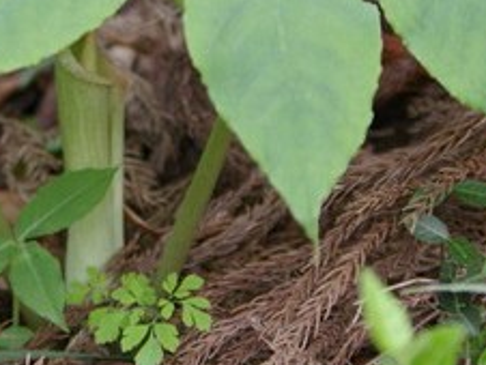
<question>How wide do my fingers need to spread to hold the green stem @ 93,151? Use cm. Tell me briefly.</question>
<answer>Probably around 2.1 cm.</answer>
<question>Give me the range from the camera to the small green sprout @ 147,314. Use cm. Tell me briefly.</question>
<answer>The small green sprout @ 147,314 sits about 63.7 cm away.</answer>
